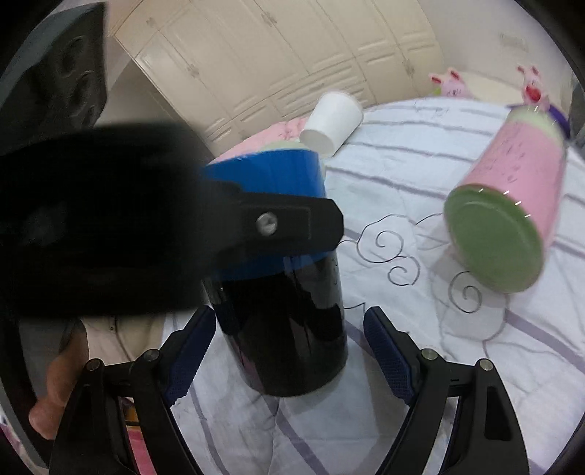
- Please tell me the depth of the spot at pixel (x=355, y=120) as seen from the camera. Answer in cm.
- 26.5 centimeters or so.
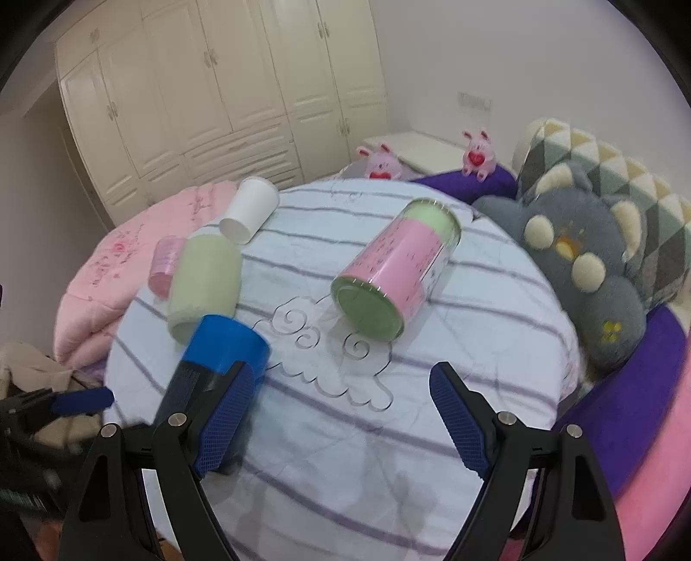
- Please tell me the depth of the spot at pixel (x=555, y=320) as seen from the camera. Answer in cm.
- 18.8 centimeters or so.
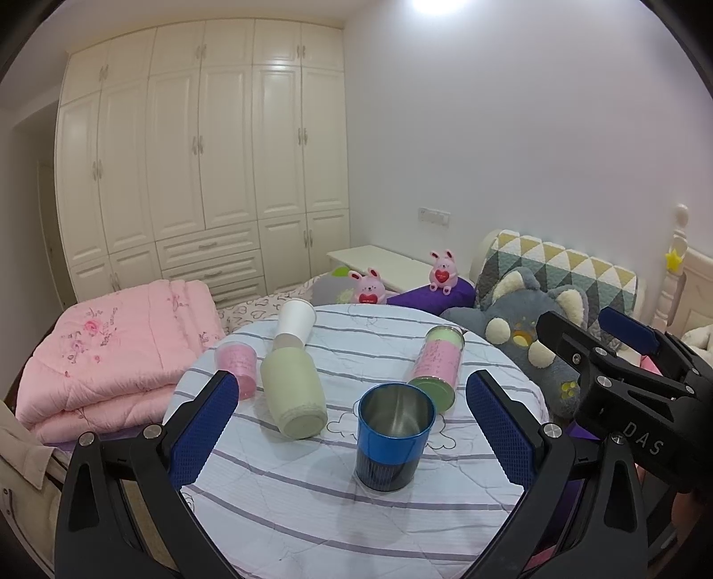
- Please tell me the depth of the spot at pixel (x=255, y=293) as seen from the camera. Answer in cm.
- 204.8 centimeters or so.
